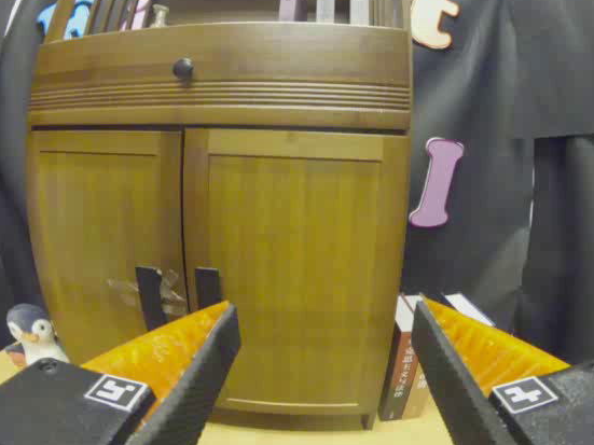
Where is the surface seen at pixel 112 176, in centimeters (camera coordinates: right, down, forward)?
(-25.1, -6.2, 41.7)

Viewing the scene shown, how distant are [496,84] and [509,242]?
62.1 cm

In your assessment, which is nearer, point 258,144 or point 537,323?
point 258,144

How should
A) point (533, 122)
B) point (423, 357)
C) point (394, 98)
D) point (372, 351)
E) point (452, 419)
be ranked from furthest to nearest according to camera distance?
point (533, 122) > point (372, 351) > point (394, 98) > point (423, 357) > point (452, 419)

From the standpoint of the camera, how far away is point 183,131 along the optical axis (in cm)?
40.4

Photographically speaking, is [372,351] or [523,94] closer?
[372,351]

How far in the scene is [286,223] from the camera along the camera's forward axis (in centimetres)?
42.3

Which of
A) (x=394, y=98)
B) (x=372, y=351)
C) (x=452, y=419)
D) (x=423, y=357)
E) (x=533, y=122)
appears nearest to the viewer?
(x=452, y=419)

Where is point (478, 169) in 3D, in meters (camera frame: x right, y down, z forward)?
(0.581, -0.178, 0.985)

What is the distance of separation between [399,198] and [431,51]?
805mm

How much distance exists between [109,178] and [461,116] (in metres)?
0.982

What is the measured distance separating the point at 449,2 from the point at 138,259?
122.6cm

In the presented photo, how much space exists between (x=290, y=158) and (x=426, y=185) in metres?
0.700

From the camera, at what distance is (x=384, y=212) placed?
414 mm

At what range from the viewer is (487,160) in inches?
38.54

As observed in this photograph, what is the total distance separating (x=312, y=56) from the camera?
1.232 ft

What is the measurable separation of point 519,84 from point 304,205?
0.996m

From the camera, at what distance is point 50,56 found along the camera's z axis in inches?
14.71

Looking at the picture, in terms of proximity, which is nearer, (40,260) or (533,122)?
(40,260)

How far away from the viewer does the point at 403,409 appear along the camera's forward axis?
0.561 m

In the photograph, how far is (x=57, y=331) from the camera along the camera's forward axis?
0.488 metres

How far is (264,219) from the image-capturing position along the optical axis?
0.423m

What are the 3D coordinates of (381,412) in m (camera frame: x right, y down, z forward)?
(0.150, 0.430, 0.568)
